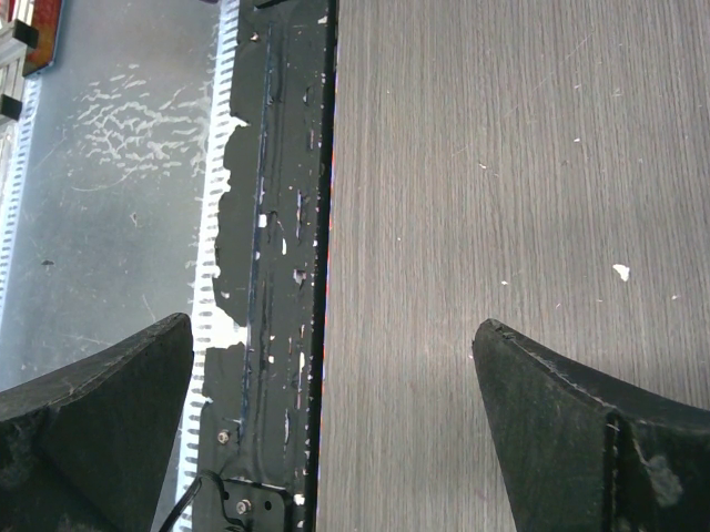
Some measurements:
Relative to pixel 428,137, the black rail at pixel 265,222 is further back by 2 in.
The depth of pixel 293,436 is 14 in.
Of pixel 121,87 and pixel 705,227, the one sitting further away is pixel 121,87.
Along the camera's viewing axis, pixel 589,413 is 3 in out.
Going straight from pixel 589,413 to the black rail at pixel 265,222 covers 13 in.
From the viewpoint of this photo, pixel 533,418 is 4 in away.
